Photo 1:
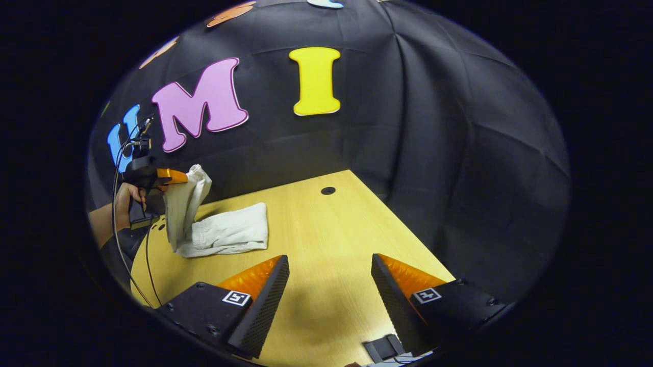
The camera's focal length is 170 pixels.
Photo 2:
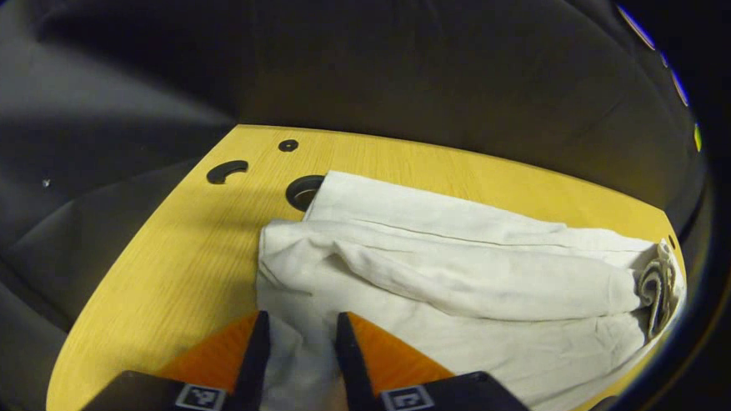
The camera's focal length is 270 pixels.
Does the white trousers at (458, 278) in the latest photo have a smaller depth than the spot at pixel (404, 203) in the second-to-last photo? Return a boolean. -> true
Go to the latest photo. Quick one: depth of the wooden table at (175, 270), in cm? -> 14.5 cm
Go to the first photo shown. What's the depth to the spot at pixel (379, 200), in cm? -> 48.5 cm
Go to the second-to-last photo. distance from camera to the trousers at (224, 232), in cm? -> 38.1 cm
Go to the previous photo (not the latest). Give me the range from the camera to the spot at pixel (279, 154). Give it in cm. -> 56.5 cm
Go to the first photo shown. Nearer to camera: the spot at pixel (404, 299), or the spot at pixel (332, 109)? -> the spot at pixel (404, 299)
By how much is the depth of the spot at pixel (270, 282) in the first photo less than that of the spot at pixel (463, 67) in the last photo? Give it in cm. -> 12.4 cm
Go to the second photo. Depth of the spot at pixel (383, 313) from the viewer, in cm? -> 14.4 cm
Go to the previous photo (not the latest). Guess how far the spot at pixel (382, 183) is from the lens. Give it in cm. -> 69.5 cm
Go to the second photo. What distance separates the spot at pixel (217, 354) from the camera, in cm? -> 8.0 cm
